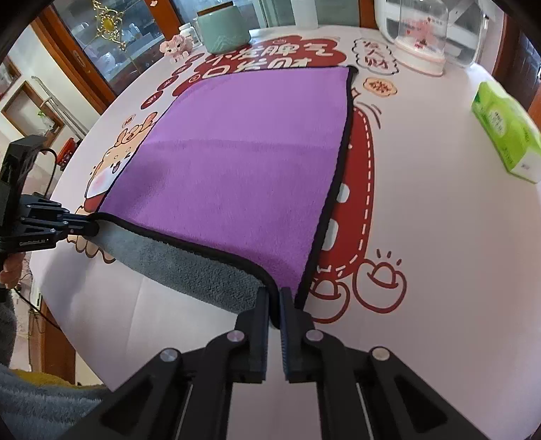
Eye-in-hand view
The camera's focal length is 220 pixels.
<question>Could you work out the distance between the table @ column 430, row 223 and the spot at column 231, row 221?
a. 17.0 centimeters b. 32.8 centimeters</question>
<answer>a.</answer>
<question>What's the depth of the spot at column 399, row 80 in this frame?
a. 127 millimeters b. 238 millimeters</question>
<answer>b.</answer>
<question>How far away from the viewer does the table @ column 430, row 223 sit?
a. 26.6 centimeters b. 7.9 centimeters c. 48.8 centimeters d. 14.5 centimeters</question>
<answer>d.</answer>
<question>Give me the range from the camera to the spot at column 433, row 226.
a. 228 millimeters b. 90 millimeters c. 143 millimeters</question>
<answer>c.</answer>
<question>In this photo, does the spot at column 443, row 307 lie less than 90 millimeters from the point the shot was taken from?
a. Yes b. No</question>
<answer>b.</answer>
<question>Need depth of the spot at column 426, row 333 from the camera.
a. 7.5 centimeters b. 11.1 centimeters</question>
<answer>b.</answer>
